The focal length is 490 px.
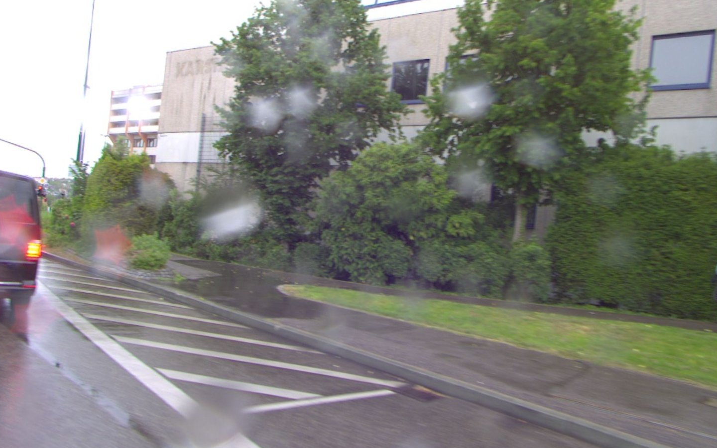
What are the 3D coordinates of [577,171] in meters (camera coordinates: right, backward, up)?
(6.11, -13.95, 1.39)

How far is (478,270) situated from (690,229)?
5.18 m

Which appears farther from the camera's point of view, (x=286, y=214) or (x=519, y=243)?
(x=286, y=214)

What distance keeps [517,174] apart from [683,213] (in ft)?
13.5

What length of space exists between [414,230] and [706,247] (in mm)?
7427

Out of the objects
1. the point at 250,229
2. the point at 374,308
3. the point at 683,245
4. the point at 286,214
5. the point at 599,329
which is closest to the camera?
the point at 599,329

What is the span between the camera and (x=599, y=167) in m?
13.5

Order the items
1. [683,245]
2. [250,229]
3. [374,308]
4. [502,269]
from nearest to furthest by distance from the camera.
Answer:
[374,308] < [683,245] < [502,269] < [250,229]

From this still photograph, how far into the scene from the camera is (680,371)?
757 centimetres

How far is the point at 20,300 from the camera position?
6.50 m

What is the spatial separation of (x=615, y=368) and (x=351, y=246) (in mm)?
9803

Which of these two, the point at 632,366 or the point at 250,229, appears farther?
the point at 250,229

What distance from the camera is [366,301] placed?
1192 centimetres

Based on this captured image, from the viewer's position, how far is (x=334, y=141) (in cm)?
1673

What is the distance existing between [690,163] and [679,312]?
3589 mm

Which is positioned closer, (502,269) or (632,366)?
(632,366)

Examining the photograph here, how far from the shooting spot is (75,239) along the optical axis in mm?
17623

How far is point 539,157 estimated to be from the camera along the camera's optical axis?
44.7 feet

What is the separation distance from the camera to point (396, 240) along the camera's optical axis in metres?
18.8

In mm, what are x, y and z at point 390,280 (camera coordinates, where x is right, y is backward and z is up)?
(1103, -17001, -1883)

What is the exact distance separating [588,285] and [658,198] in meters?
2.64

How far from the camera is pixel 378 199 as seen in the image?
15.5 m

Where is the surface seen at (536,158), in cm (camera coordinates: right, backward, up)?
(475, -1338, 168)
